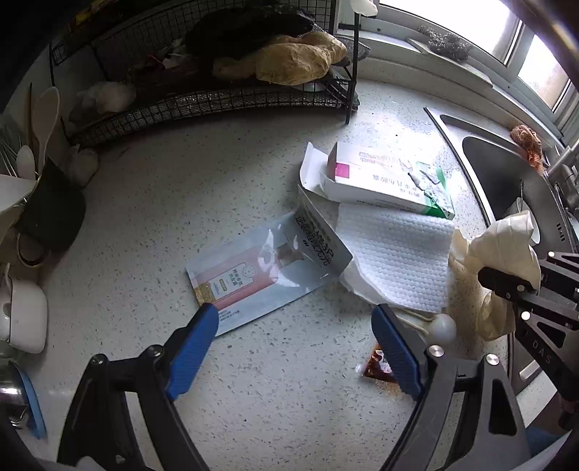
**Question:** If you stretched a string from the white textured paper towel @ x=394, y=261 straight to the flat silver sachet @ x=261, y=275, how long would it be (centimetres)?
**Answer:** 9.5

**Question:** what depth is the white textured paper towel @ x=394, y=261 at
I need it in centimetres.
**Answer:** 14.4

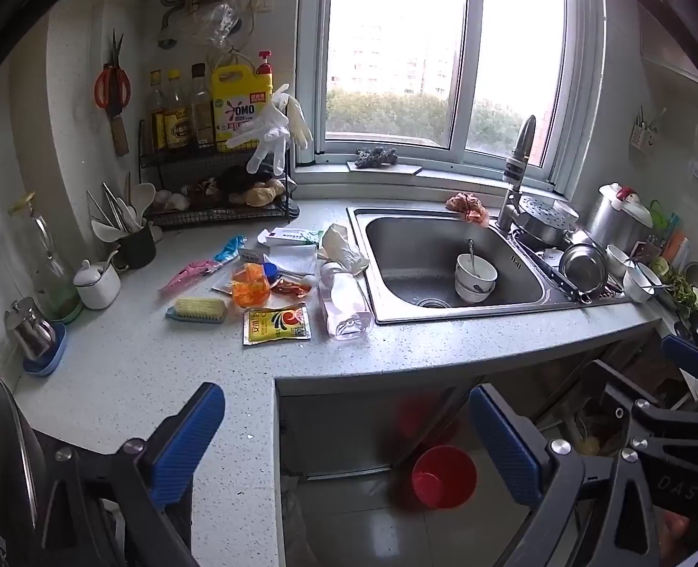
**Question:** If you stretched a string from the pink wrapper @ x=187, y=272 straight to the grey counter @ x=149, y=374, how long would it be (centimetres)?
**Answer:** 20.5

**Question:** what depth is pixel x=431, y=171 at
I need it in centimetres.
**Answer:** 80.6

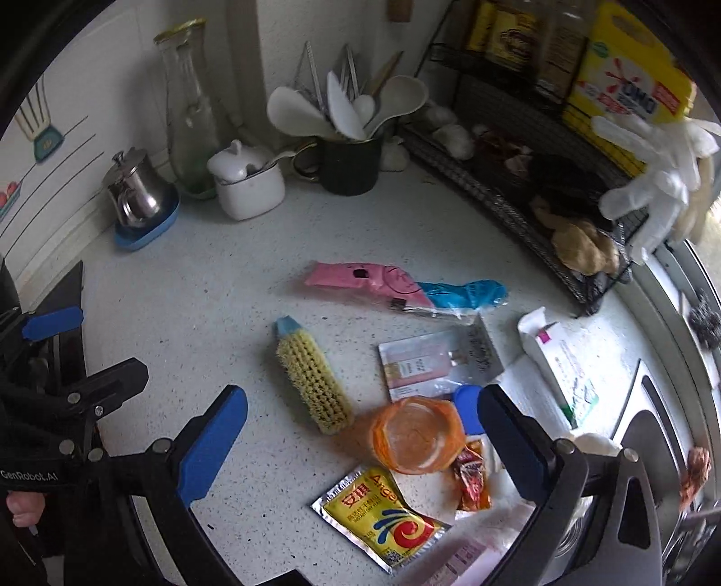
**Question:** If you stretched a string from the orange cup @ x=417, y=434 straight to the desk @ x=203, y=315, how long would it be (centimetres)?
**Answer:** 20.9

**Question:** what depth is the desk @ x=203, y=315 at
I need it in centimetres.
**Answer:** 22.6

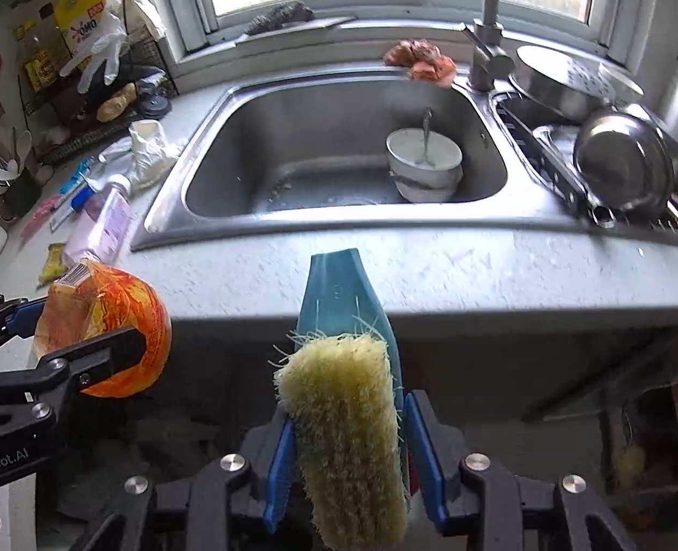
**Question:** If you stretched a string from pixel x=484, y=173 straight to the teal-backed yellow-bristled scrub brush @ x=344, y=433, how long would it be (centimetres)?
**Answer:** 40.6

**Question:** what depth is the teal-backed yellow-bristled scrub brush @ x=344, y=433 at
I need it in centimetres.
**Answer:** 9.4

